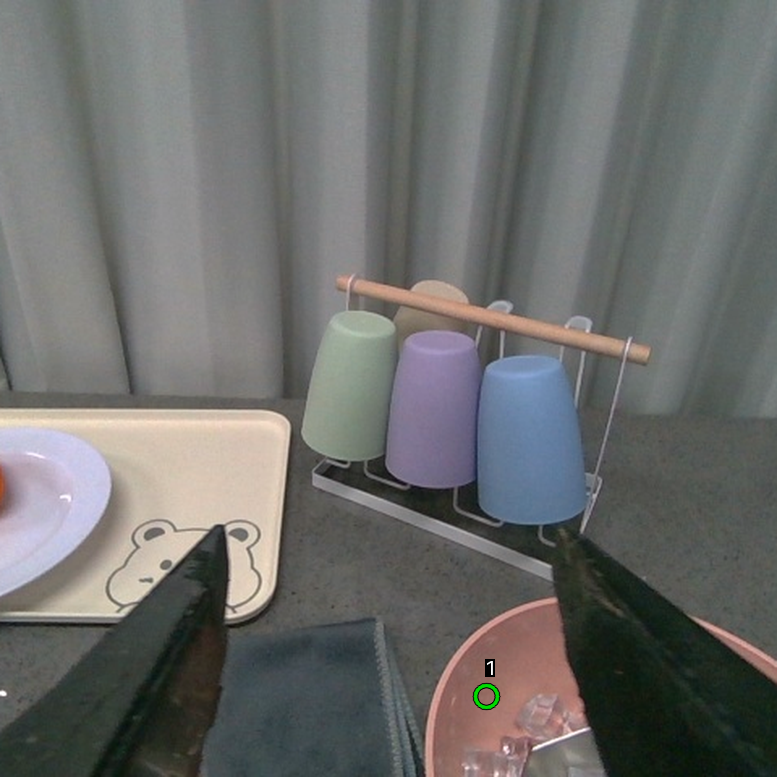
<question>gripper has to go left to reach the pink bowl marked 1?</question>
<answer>No</answer>
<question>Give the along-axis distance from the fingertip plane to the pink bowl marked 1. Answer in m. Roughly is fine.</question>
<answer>About 0.14 meters</answer>
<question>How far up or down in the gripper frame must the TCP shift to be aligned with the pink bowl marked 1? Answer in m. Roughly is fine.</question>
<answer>Down: 0.24 meters</answer>
